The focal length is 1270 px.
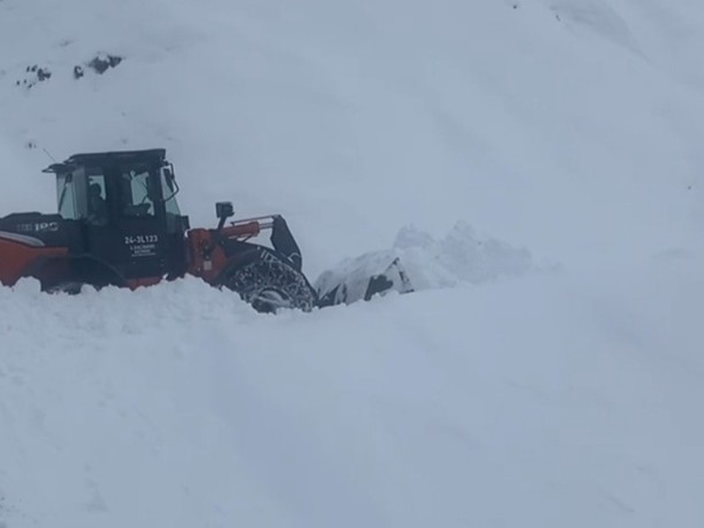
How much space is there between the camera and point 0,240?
11462 millimetres

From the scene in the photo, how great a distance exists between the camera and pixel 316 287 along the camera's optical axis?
13.7 meters

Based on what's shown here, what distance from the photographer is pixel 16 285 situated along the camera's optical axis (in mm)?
10427

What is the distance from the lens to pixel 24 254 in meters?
11.5

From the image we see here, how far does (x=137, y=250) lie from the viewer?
40.1 feet

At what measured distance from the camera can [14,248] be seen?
451 inches

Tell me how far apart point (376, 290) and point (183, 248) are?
6.46ft

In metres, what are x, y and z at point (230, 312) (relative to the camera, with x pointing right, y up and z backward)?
(-0.99, -0.40, -10.33)

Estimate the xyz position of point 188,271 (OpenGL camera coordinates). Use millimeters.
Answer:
(-1628, -74, -12542)

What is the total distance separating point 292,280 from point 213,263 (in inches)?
32.9

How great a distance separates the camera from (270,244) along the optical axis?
1532cm

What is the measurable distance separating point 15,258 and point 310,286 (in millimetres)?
3012

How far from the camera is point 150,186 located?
484 inches

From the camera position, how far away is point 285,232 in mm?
13820

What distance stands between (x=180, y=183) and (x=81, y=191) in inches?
332

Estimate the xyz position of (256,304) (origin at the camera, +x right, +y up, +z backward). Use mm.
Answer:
(-911, -387, -12079)
